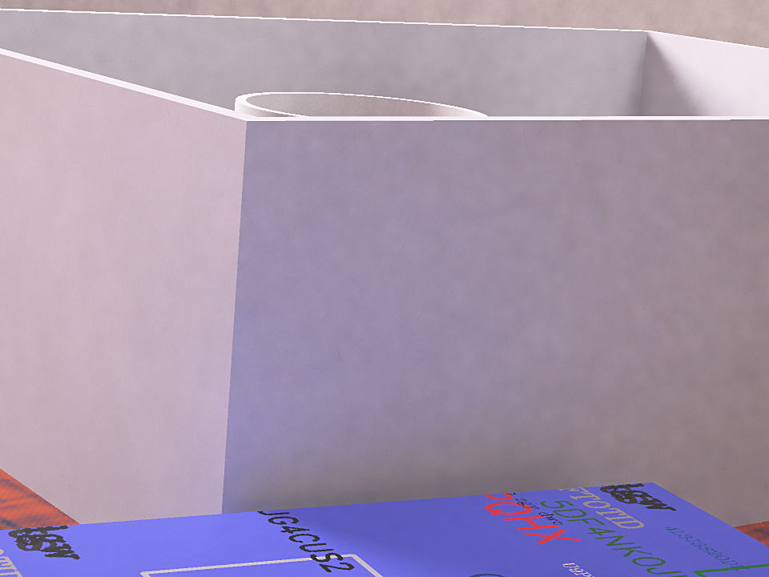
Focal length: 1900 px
foreground pick, the spot at pixel (355, 361) vs the spot at pixel (271, 102): the spot at pixel (355, 361)
the spot at pixel (355, 361) → the spot at pixel (313, 277) length: 2.6 centimetres
the spot at pixel (572, 442) z distance from camera: 51.3 centimetres
closer: the spot at pixel (308, 386) or the spot at pixel (20, 462): the spot at pixel (308, 386)
est. distance the spot at pixel (20, 462) to the spot at pixel (308, 386): 12.5 centimetres
